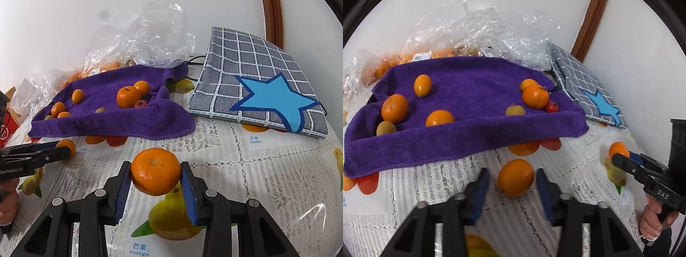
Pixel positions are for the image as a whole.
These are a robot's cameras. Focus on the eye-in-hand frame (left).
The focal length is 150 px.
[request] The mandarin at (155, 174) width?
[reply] About 38 millimeters, judging by the image.
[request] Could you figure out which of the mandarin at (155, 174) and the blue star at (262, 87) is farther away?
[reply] Farther: the blue star
